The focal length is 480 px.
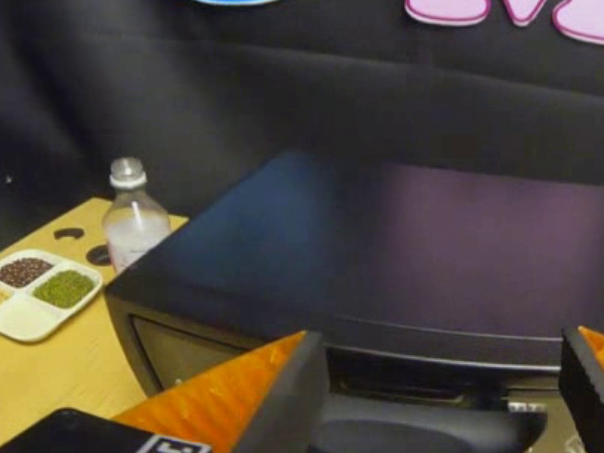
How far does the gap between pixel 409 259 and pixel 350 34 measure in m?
0.499

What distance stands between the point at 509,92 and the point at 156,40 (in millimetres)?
528

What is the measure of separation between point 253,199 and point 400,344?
0.154m

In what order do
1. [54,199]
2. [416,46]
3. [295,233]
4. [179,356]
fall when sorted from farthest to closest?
[54,199], [416,46], [295,233], [179,356]

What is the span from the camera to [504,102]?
1.992 feet

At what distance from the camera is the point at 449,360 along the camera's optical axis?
16.1 cm

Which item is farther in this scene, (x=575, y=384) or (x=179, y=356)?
(x=179, y=356)

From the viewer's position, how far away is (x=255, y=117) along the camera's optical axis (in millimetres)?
690

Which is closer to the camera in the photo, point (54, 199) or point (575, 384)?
point (575, 384)

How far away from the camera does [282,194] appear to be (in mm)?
302

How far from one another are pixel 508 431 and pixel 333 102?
1.923 feet

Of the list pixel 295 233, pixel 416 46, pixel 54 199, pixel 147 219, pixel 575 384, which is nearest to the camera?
pixel 575 384

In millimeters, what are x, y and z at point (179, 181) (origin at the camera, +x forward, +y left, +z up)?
(746, 194, 73)

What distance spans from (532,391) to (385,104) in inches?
22.05

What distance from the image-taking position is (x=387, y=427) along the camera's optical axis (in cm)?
15.9

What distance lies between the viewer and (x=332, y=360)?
0.573ft

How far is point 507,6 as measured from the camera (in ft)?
1.792

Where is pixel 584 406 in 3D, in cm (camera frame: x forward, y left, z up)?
(10.5, -6.8, -5.9)

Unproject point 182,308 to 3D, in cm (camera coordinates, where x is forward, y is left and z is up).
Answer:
(19.4, 5.0, -3.9)

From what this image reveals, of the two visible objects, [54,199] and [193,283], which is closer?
[193,283]

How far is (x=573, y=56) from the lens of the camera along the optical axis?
554mm

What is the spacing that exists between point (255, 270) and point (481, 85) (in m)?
0.525

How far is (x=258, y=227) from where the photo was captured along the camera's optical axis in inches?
10.26
